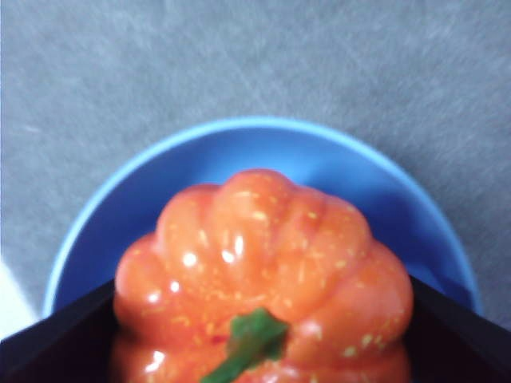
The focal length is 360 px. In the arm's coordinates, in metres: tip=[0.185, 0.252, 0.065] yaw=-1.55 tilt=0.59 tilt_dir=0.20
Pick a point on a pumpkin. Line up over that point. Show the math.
Pumpkin: at (263, 272)
Spot straight below the gripper: (264, 276)
Error right in the picture ≈ 0.004 m
Error up in the picture ≈ 0.002 m
Picture right, in the arm's axes = (cos(yaw), sin(yaw)) = (cos(-1.55), sin(-1.55)) = (0.021, -1.000)
Picture up, in the arm's axes = (-sin(yaw), cos(yaw)) = (1.000, 0.021)
Move = error right · picture right + error up · picture up = 0.004 · (0.021, -1.000) + 0.002 · (1.000, 0.021) = (0.002, -0.004) m
Goal = tip + move = (0.185, 0.252) + (0.002, -0.004) = (0.187, 0.248) m
Distance to move = √(0.002² + (-0.004)²) = 0.004 m
Lined up to begin with (within 0.02 m)? 0.004 < 0.02, so yes
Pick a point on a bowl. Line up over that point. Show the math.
Bowl: at (120, 207)
Spot straight below the gripper: (264, 276)
Error right in the picture ≈ -0.052 m
Error up in the picture ≈ 0.023 m
Picture right, in the arm's axes = (cos(yaw), sin(yaw)) = (cos(-1.55), sin(-1.55)) = (0.021, -1.000)
Picture up, in the arm's axes = (-sin(yaw), cos(yaw)) = (1.000, 0.021)
Move = error right · picture right + error up · picture up = -0.052 · (0.021, -1.000) + 0.023 · (1.000, 0.021) = (0.022, 0.052) m
Goal = tip + move = (0.185, 0.252) + (0.022, 0.052) = (0.207, 0.304) m
Distance to move = √(0.022² + 0.052²) = 0.056 m
Lined up to begin with (within 0.02 m)? 0.056 ≥ 0.02, so no
